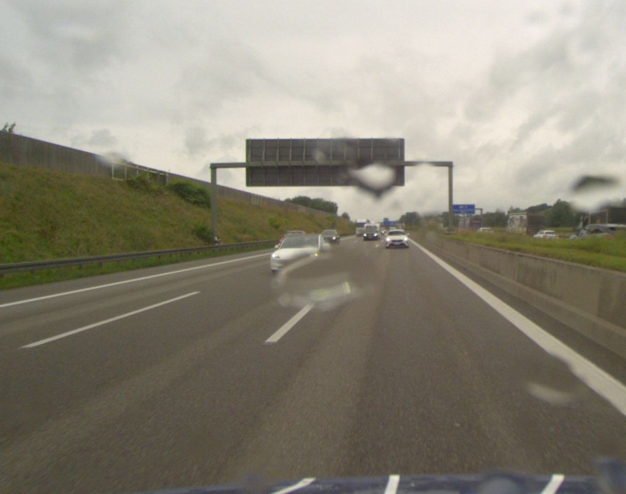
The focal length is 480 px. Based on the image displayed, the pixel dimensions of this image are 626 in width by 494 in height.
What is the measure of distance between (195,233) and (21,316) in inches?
1294

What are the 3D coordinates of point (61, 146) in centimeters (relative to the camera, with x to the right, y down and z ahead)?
(-1821, -757, 3997)

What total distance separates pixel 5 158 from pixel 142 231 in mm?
9649

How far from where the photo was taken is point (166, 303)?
492 inches

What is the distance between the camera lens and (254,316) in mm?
9973

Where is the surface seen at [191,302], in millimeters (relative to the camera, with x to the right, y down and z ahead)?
(-2791, 1332, 12541)

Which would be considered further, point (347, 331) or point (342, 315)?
point (342, 315)

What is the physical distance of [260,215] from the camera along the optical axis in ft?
243

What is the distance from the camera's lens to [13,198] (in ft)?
95.5

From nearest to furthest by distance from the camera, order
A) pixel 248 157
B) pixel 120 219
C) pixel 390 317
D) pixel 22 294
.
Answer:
pixel 390 317, pixel 22 294, pixel 120 219, pixel 248 157

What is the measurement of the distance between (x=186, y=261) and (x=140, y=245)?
424 centimetres

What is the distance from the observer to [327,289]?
1376cm

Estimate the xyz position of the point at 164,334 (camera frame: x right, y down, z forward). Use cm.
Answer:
(-239, 147, 884)

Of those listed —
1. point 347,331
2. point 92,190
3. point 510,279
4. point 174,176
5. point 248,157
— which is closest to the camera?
point 347,331

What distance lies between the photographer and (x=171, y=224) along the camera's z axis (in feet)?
137

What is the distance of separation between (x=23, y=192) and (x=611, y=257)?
31001 mm

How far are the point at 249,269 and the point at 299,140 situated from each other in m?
24.3

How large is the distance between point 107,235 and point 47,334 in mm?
23638

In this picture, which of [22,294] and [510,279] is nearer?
[510,279]

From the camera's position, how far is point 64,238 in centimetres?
2759

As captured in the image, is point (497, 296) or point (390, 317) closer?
point (390, 317)

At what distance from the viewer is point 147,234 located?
35872mm

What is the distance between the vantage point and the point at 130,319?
10.4m
